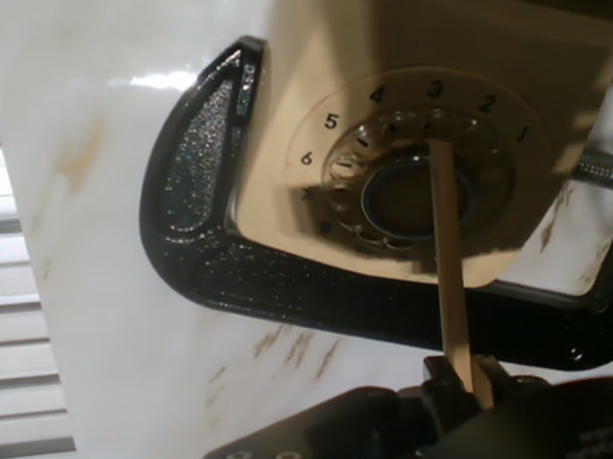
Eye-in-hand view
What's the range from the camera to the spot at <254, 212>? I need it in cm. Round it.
29 cm.
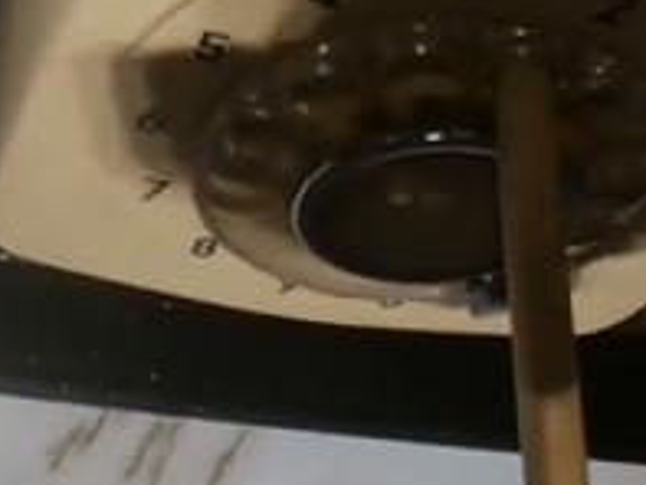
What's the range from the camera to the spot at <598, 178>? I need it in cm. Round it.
24 cm.
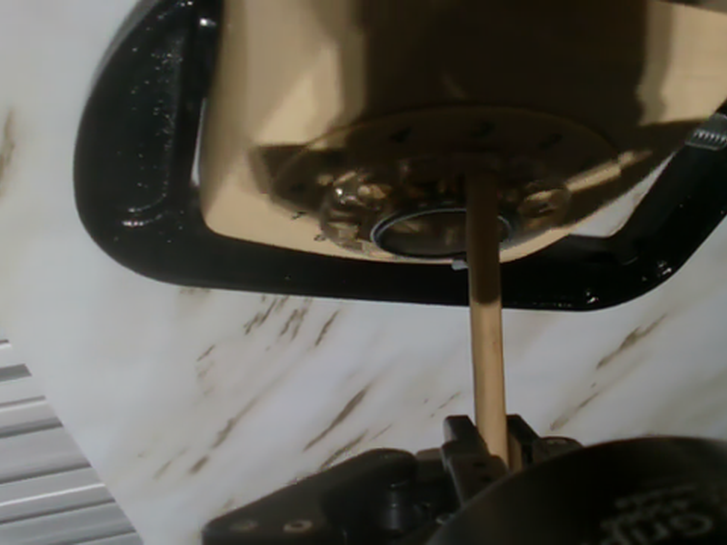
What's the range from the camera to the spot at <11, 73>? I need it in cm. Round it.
24 cm.
